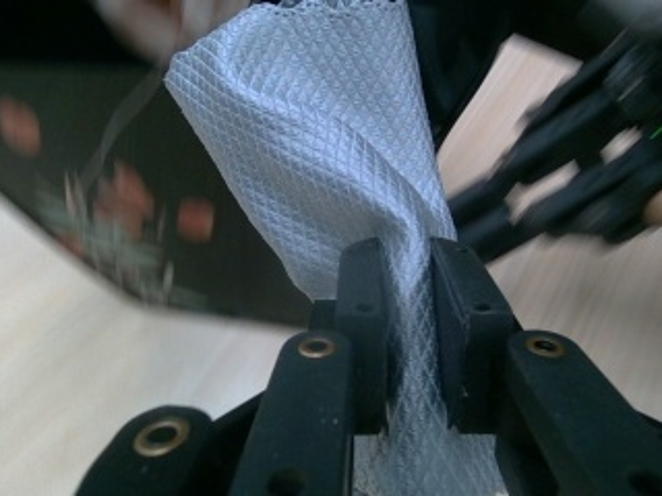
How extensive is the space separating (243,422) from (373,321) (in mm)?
26

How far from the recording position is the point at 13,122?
0.514 ft

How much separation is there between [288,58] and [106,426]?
210mm

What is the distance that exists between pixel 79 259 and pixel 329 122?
182 mm

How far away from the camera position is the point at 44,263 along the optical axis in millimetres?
272

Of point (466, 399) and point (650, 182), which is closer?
point (466, 399)

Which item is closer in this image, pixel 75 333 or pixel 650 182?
pixel 650 182

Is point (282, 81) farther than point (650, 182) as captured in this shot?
No

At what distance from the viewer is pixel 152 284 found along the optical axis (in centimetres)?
23.5

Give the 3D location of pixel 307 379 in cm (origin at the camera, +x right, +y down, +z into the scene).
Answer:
(-0.3, 1.8, 6.4)

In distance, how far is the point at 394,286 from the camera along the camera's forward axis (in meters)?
0.094

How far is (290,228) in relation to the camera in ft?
0.339

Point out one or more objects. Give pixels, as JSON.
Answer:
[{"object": "white mesh cloth", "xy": [325, 143]}]

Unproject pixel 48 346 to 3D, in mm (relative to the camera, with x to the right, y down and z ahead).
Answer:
(-149, 52, 247)

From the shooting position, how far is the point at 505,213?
0.593ft

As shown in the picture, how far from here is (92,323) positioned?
0.253 m

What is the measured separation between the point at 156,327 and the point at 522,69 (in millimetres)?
355

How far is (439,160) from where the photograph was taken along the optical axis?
1.052ft
